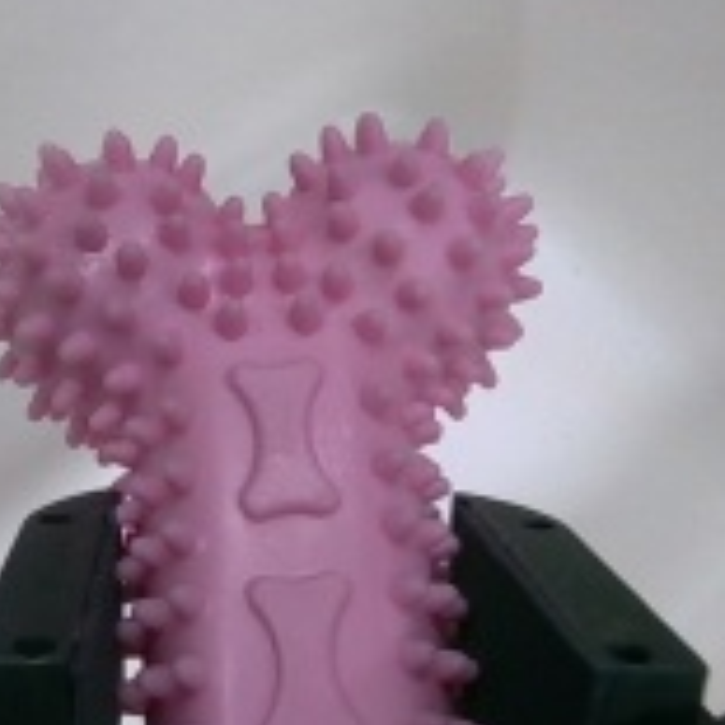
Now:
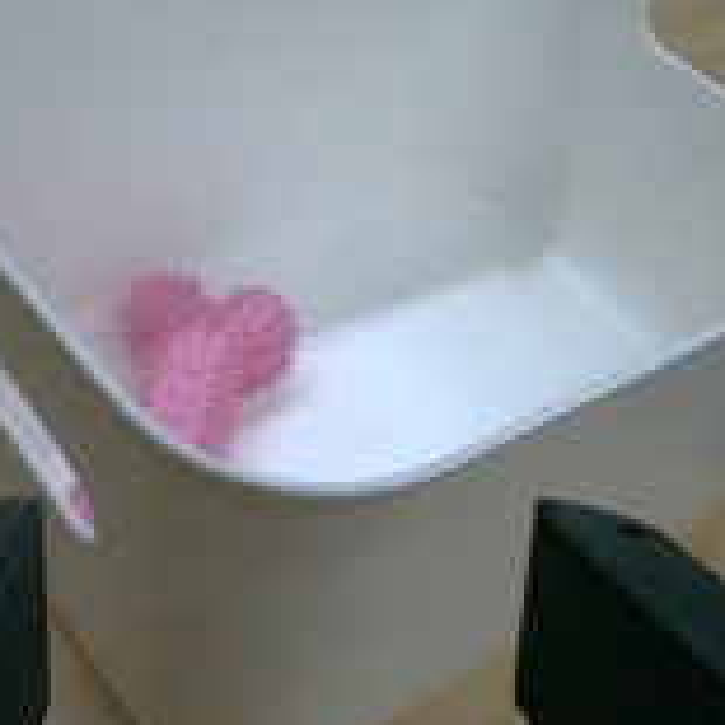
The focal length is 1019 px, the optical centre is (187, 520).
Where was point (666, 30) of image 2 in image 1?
out of view
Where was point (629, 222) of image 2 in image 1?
[628, 165]
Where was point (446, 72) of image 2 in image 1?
out of view
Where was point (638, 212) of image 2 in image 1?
[644, 155]
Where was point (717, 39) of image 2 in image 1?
out of view
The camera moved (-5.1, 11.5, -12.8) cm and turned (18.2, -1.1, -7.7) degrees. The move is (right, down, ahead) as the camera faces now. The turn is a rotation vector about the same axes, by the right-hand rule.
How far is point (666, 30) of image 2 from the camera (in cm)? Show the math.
Match in image 1: out of view, so can't triangulate
Depth: about 49.6 cm
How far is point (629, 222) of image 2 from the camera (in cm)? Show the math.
Match in image 1: (628, 165)
Lens distortion: small
Corrected for the turn = (628, 165) rotated by (-18.2, 1.1, 7.7) degrees = (651, 560)
Shift in y = 560 - 222 = 338 px
Pixels from centre = 560 - 520 = 40 px
Depth = (focal length * move down - pixels from centre * move ahead) / shift = (1019 * 11.5 - 40 * (-12.8)) / 338 = (11718.5 - (-512)) / 338 = 12230.5 / 338 = 36.2 cm
